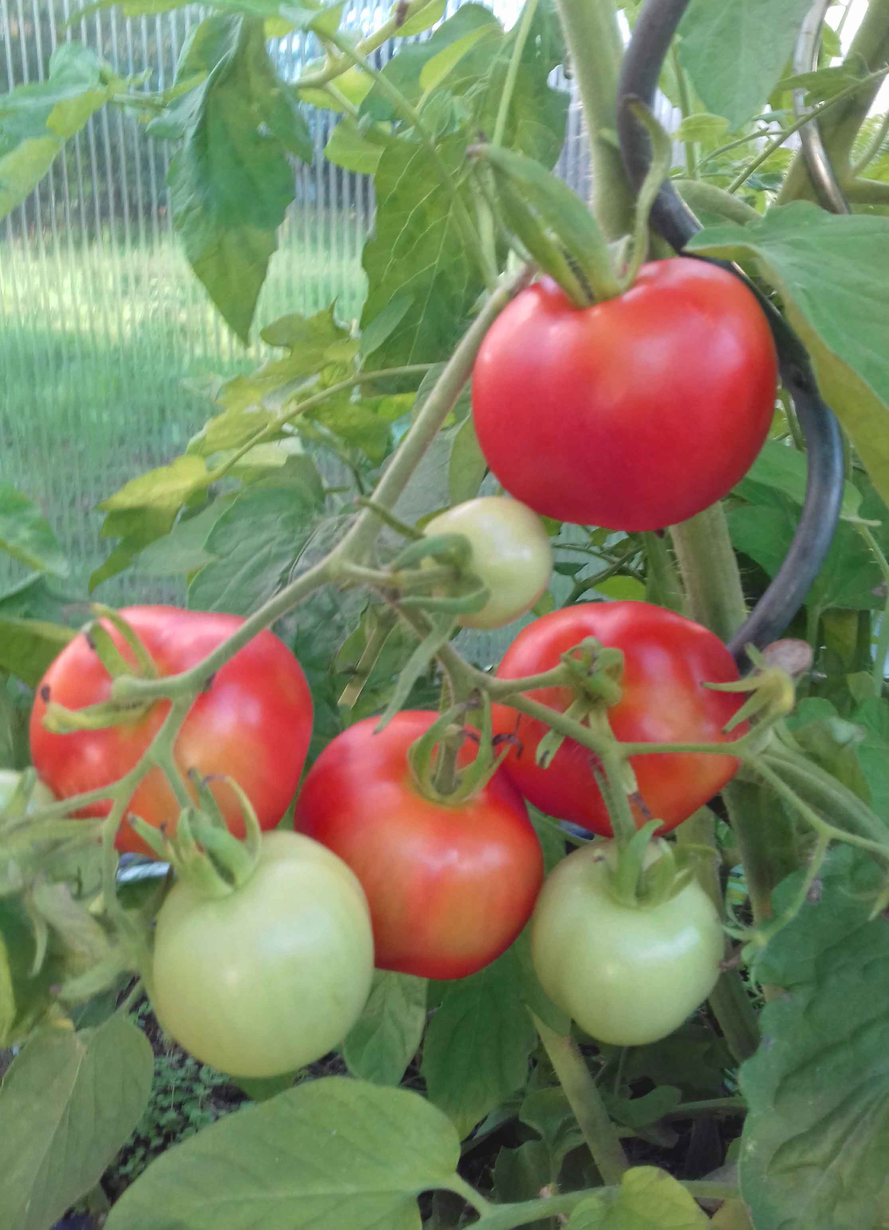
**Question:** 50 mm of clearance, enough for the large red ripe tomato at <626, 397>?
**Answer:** no

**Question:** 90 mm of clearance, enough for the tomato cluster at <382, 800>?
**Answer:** no

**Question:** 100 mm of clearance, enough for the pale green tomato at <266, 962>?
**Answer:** yes

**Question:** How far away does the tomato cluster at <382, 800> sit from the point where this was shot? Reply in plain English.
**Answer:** Maybe 352 mm.

